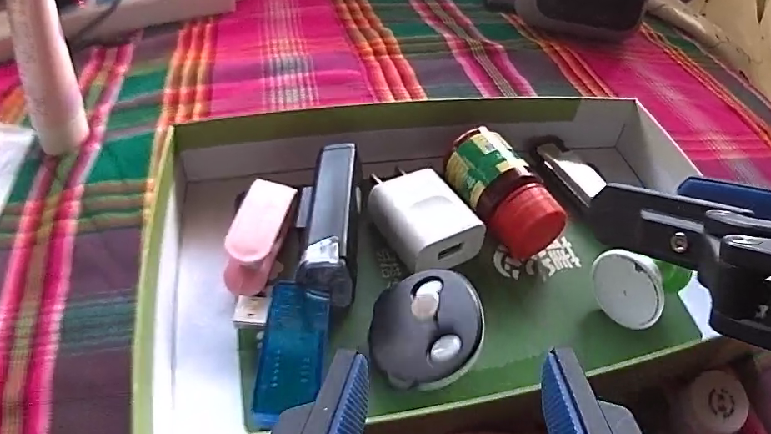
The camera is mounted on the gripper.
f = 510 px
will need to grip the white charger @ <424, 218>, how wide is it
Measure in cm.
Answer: 4.5 cm.
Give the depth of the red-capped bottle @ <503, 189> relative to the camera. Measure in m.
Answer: 0.213 m.
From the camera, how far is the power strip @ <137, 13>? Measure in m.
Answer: 0.330 m.
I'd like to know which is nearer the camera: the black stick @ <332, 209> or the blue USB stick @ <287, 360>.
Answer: The blue USB stick.
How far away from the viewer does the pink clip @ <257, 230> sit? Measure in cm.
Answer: 18.1 cm.
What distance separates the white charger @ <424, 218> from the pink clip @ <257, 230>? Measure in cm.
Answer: 6.5 cm.
